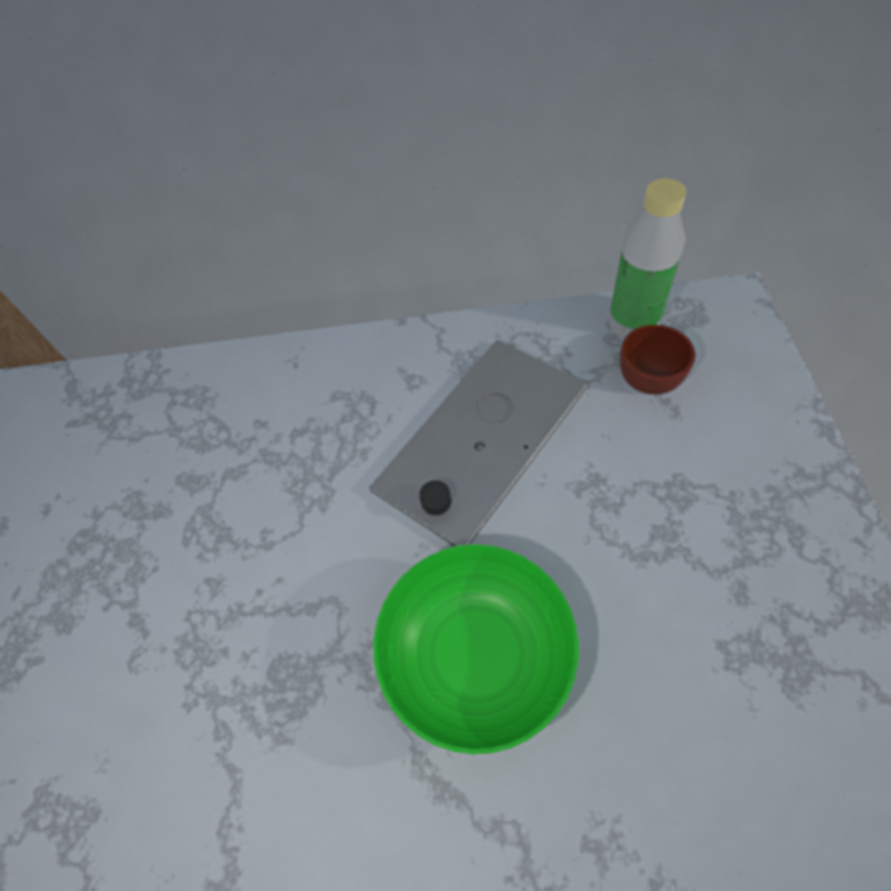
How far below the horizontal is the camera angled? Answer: 58°
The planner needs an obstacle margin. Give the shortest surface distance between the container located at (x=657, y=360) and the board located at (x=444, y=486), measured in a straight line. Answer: 1.3 inches
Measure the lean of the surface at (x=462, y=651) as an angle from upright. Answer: 90°
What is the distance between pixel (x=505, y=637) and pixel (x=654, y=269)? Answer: 12.8 inches
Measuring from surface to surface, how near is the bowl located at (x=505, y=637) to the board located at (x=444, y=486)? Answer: 0.9 inches
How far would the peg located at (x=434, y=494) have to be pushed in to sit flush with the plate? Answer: 0.5 inches
